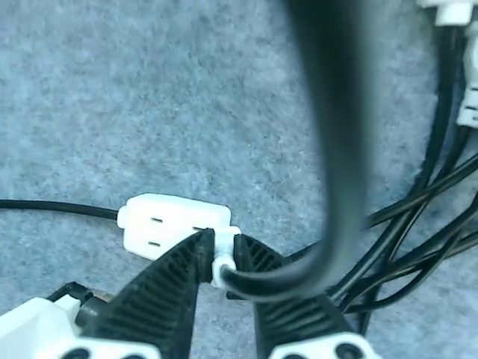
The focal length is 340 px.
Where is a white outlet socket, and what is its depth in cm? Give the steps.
Location: (172, 221)
Edge pixels: (123, 237), (205, 202)
Span in pixels = sqrt((205 - 123)^2 + (237 - 202)^2) = 89 px
Physical span: about 4.4 cm
Distance from the camera = focal length * physical span / span in pixels = 340 * 4.4 / 89 = 16.8 cm
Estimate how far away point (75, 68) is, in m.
0.17
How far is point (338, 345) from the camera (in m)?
0.07
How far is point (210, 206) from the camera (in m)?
0.16
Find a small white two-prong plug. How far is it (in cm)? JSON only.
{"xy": [222, 263], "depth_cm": 11.8}
